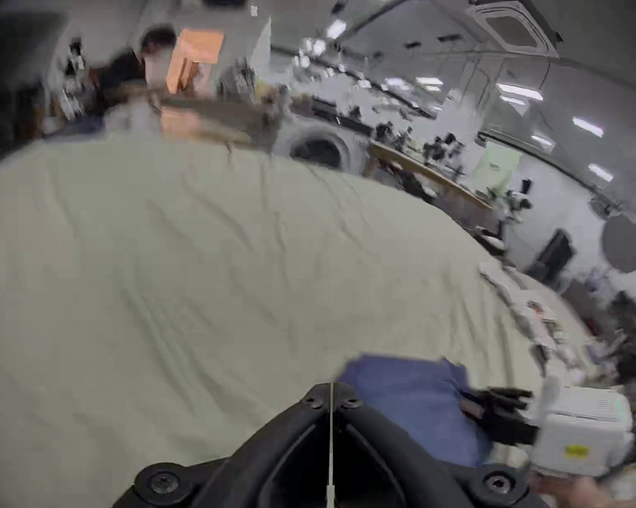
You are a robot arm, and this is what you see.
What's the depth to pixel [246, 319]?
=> 8.9 inches
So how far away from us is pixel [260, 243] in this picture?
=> 13.1 inches
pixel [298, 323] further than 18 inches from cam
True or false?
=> false
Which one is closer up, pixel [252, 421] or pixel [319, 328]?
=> pixel [252, 421]
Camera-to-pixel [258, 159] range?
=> 27.1 inches
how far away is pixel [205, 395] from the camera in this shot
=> 6.0 inches
